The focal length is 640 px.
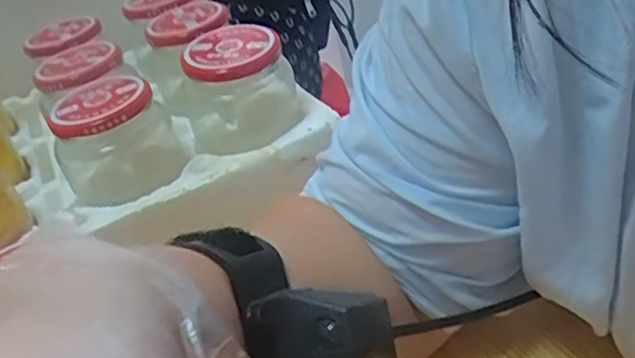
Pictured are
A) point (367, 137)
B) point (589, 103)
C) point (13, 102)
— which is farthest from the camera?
point (13, 102)

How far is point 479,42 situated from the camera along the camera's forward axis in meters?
0.255

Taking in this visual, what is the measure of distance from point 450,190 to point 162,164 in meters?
0.310

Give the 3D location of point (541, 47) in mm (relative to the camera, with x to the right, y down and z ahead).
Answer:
(84, -49, 242)

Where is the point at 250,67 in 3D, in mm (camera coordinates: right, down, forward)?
(-46, -77, 445)

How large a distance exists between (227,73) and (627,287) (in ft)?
0.922

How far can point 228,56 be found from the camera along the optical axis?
1.474 ft

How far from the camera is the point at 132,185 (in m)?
0.524

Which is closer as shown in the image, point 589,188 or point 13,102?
point 589,188

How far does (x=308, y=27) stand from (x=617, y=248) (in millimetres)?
890

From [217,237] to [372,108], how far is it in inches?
3.94

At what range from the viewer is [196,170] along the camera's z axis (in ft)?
1.490

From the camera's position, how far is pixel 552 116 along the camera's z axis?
257mm

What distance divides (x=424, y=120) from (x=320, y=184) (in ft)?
0.267

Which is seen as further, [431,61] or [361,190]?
[361,190]

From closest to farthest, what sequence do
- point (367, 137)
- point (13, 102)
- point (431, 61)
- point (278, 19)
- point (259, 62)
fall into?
1. point (431, 61)
2. point (367, 137)
3. point (259, 62)
4. point (13, 102)
5. point (278, 19)

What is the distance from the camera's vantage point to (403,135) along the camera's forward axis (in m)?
0.294

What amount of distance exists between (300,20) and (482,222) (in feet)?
2.768

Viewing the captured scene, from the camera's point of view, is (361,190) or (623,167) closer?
(623,167)

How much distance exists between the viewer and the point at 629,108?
0.775 ft

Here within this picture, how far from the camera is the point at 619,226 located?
266 mm

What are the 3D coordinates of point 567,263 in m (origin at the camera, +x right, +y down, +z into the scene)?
(0.115, 0.039, 0.296)

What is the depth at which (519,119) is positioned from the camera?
0.869 feet
